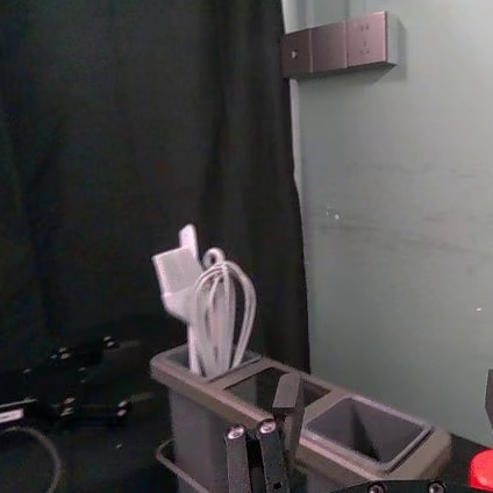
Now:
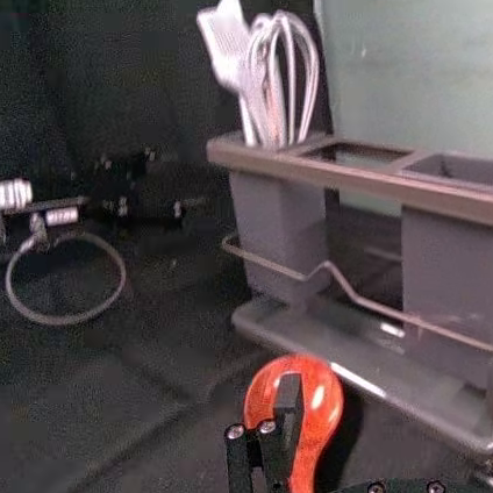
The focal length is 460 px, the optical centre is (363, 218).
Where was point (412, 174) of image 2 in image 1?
[312, 435]
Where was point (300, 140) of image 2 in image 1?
[235, 365]
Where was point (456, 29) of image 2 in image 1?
[418, 206]
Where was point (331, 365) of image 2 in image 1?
out of view
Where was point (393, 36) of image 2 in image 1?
[363, 206]
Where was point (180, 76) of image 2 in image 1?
[163, 234]
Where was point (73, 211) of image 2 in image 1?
[18, 411]
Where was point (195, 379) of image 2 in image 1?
out of view
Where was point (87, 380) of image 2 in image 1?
out of view
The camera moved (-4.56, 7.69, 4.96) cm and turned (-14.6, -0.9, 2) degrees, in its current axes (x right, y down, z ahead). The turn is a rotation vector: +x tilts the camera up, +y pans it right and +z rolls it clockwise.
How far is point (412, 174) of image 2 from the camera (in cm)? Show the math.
Match in image 1: (312, 435)
Lens distortion: small
Corrected for the turn = (312, 435) rotated by (14.6, 0.9, -2) degrees = (328, 306)
Disparity in y = 306 - 174 = 132 px
Pixels from centre = 306 - 218 = 88 px
Depth = (focal length * move down - pixels from centre * move ahead) / disparity = (460 * 7.69 - 88 * 4.96) / 132 = (3537.4 - 436.48) / 132 = 3100.92 / 132 = 23.5 cm
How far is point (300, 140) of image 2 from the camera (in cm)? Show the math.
Match in image 1: (235, 365)
Lens distortion: small
Corrected for the turn = (235, 365) rotated by (14.6, 0.9, -2) degrees = (252, 247)
Disparity in y = 247 - 140 = 107 px
Pixels from centre = 247 - 218 = 29 px
Depth = (focal length * move down - pixels from centre * move ahead) / disparity = (460 * 7.69 - 29 * 4.96) / 107 = (3537.4 - 143.84) / 107 = 3393.56 / 107 = 31.7 cm
